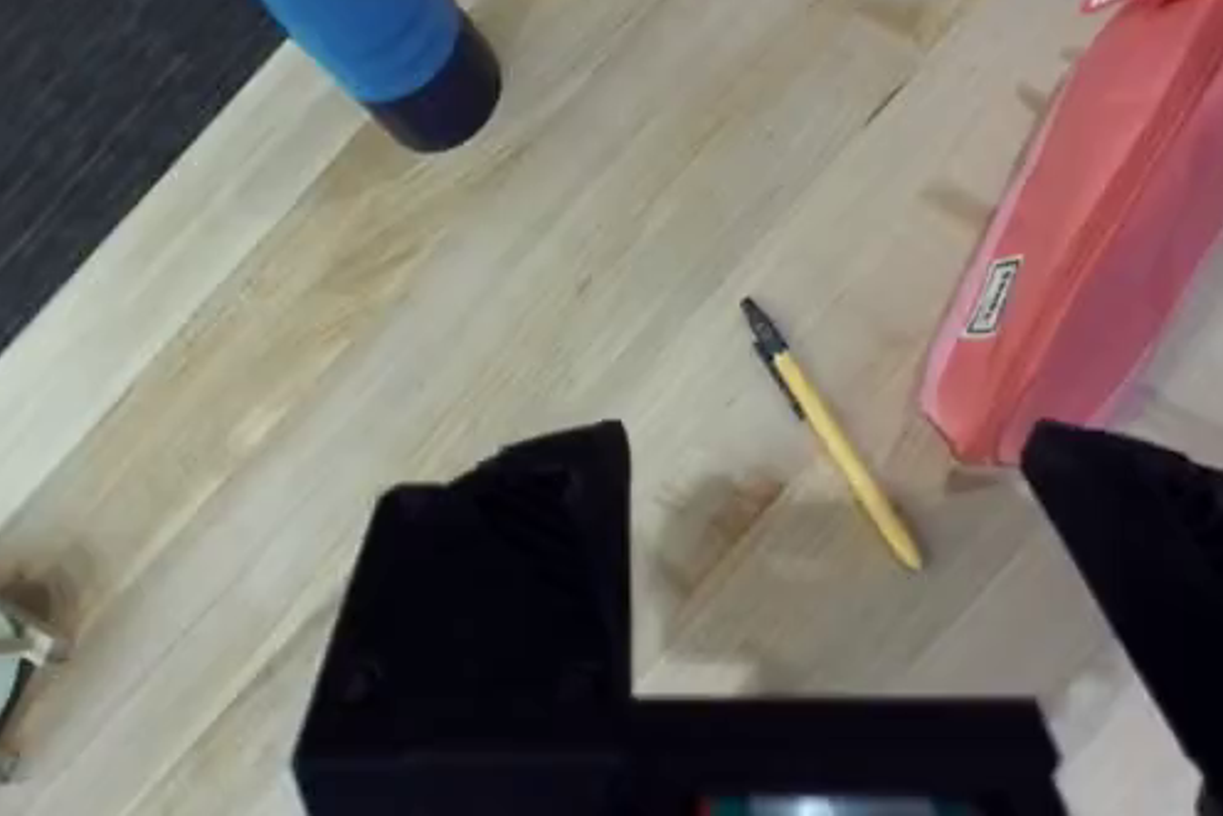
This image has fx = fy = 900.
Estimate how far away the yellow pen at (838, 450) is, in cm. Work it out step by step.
Real size: about 14.6 cm
Opposite edges: (742, 303), (916, 569)
Size in pixels = sqrt((916 - 742)^2 + (569 - 303)^2) = 318 px
Distance = focal length * real size / size in pixels = 900 * 14.6 / 318 = 41.3 cm
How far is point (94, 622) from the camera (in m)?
0.491
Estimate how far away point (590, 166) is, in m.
0.479
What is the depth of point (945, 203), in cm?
42.9
